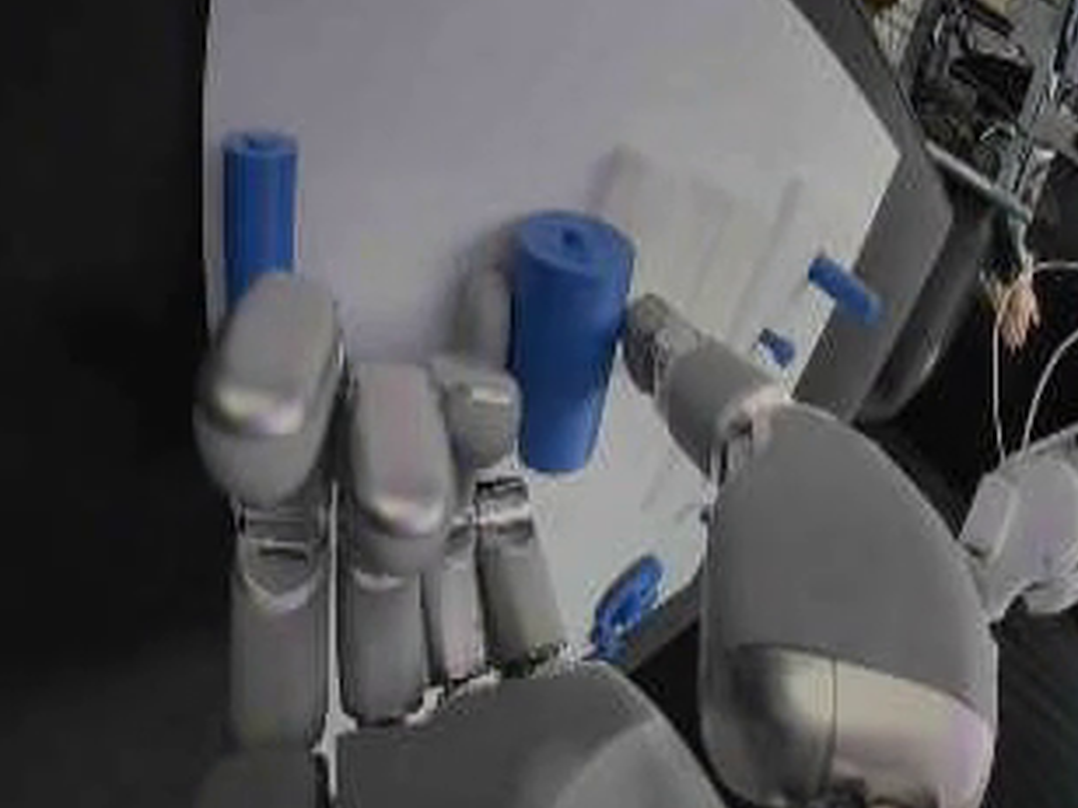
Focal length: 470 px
Grasp planning: width of the upright blue cylinder? Measure in inches. Answer in JSON.
Answer: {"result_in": 1.2}
What's the camera depth reading for the upright blue cylinder? Measure in inches. Answer in JSON.
Answer: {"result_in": 5.0}
